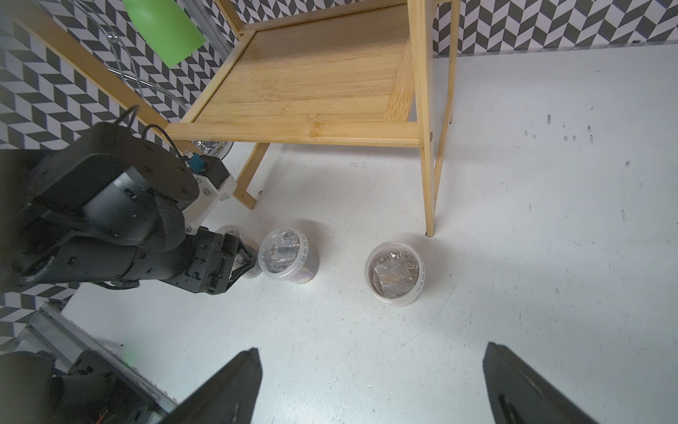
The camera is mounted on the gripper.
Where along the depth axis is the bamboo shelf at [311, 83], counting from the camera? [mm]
About 270 mm.
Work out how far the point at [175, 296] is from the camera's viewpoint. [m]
That's 0.395 m.
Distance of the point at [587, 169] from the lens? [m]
Around 0.328 m.
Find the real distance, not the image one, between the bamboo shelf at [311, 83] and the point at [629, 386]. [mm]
I get 433 mm.
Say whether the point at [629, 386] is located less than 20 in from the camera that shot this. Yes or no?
yes
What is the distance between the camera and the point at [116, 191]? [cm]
16.6 cm, roughly.
